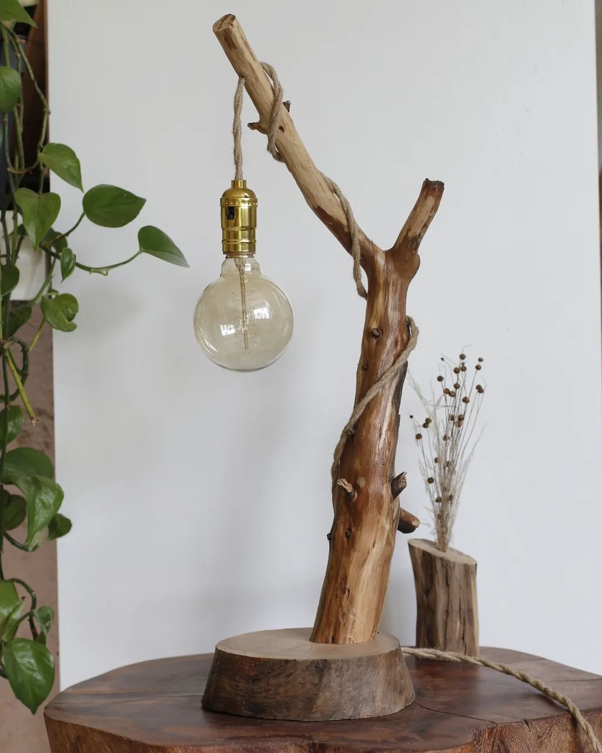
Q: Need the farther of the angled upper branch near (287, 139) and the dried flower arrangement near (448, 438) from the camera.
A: That's the dried flower arrangement.
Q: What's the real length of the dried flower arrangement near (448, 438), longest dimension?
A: Best guess, 21.6 centimetres.
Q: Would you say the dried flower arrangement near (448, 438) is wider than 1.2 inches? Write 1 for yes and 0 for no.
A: 1
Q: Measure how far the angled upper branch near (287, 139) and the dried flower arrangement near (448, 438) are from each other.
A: Roughly 38.5 centimetres in a straight line.
